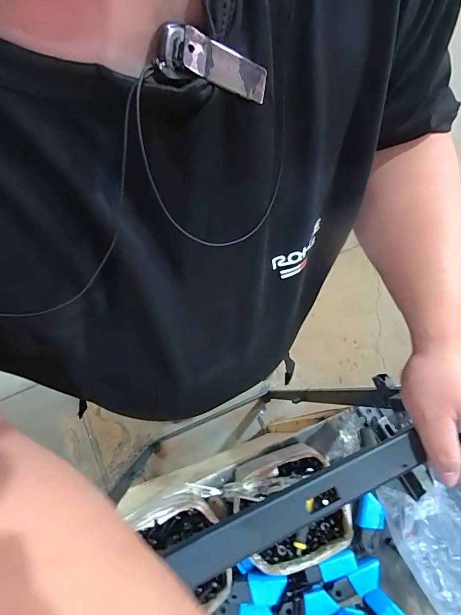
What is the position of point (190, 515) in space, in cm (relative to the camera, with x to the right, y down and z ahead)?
(-5.9, 30.6, 51.3)

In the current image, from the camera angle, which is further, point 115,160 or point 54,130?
point 115,160

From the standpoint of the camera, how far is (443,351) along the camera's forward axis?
0.310 metres

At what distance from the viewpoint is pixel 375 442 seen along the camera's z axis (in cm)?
60.0

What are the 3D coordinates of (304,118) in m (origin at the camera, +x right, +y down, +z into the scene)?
(0.044, -0.113, 0.210)

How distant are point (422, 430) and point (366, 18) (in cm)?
30.3

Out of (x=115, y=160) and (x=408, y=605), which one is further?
(x=408, y=605)

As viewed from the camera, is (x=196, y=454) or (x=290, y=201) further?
(x=196, y=454)

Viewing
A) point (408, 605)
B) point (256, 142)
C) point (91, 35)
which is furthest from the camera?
point (408, 605)

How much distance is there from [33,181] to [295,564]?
560mm

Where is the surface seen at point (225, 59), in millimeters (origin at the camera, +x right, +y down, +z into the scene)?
(-2, -117, 165)

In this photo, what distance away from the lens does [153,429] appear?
1.274 metres

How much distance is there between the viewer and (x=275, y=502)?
0.295 m

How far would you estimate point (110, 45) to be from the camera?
157 millimetres

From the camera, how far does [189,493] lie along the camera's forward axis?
556mm

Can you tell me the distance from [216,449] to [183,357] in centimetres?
114.0

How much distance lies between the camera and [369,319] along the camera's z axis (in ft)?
4.948

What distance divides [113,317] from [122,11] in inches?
6.75

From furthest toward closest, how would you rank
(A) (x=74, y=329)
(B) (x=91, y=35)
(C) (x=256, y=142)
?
1. (A) (x=74, y=329)
2. (C) (x=256, y=142)
3. (B) (x=91, y=35)

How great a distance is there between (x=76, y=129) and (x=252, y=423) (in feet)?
4.253

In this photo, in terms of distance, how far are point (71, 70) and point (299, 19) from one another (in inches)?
4.59

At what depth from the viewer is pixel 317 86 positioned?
0.202 metres

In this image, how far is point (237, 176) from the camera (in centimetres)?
20.6
